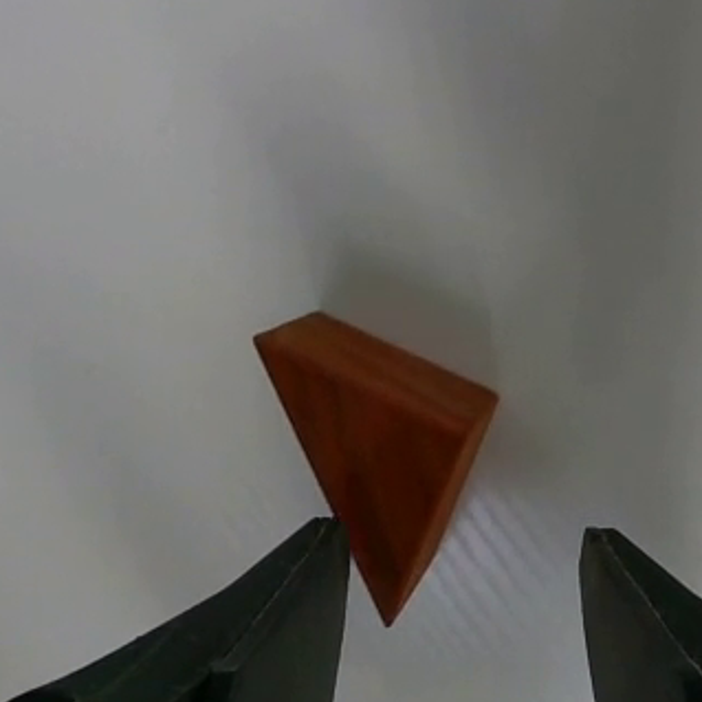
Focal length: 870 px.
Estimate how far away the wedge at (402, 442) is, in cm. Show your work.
Real span ≈ 3.7 cm
Edges: (317, 482), (497, 398)
Span in pixels = sqrt((497 - 317)^2 + (482 - 398)^2) = 199 px
Distance = focal length * real span / span in pixels = 870 * 3.7 / 199 = 16.2 cm
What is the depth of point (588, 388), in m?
0.17
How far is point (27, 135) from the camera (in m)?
0.18
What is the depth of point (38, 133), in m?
0.18
